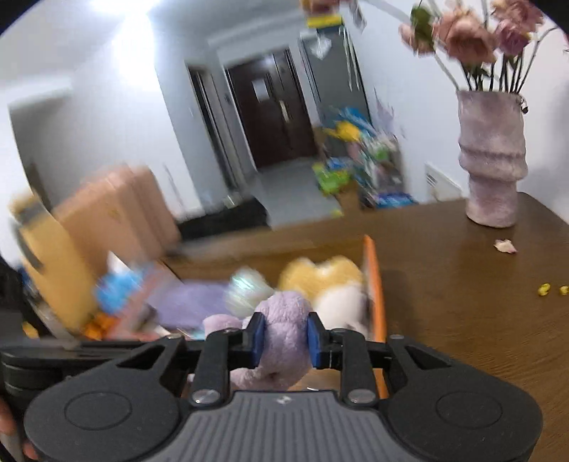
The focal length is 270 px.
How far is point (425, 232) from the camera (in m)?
0.406
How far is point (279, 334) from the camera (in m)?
0.127
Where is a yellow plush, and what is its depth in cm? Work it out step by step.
Pixel: (307, 278)
Edge pixels: (279, 290), (353, 262)
Size in the image = sqrt((353 - 279)^2 + (290 - 262)^2) = 79 px
True size ≈ 9.6 cm
Distance = focal length * true size / size in the image = 270 * 9.6 / 79 = 32.8 cm
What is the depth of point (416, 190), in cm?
148.1
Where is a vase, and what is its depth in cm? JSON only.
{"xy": [493, 140], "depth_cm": 27.6}
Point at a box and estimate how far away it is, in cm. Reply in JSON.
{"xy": [360, 251], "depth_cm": 31.8}
